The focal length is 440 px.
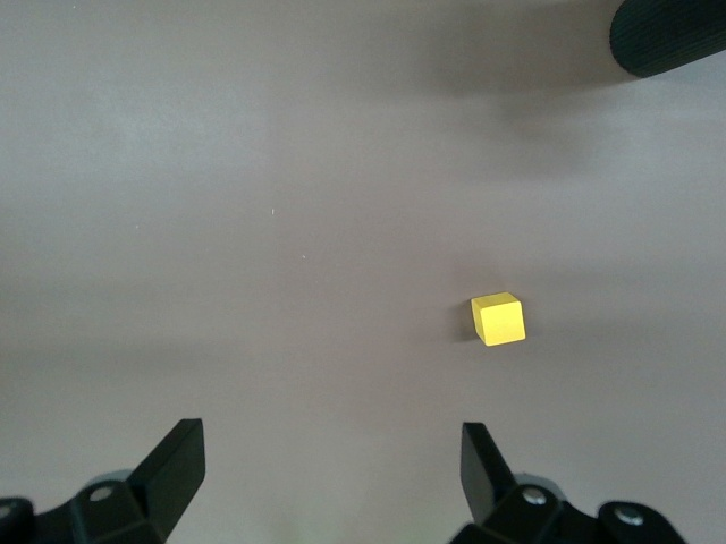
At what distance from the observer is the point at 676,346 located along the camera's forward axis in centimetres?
57.9

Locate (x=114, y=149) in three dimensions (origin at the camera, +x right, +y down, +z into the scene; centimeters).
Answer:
(-30.8, -15.3, 53.3)

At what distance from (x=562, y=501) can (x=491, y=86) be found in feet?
1.655

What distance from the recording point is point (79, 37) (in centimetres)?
50.7

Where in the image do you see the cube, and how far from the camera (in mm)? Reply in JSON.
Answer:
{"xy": [499, 317], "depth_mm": 528}

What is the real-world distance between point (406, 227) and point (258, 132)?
0.703 feet

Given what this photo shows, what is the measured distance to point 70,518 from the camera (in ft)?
0.326

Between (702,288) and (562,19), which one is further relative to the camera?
(702,288)

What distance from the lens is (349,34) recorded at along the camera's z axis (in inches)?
19.86

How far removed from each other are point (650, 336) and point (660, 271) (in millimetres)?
88

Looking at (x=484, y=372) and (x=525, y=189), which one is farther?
(x=484, y=372)

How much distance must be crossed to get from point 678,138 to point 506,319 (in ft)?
0.990

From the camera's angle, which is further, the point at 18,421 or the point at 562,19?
the point at 18,421

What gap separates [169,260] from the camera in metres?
0.562

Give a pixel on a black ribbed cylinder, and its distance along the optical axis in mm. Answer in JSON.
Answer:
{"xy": [669, 37], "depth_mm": 411}

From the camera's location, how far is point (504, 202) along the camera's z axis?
1.781ft

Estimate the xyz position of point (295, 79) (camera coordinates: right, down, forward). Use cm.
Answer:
(-8.3, -22.9, 51.5)

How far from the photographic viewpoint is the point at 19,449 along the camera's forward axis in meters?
0.620

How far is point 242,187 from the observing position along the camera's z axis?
0.542 m
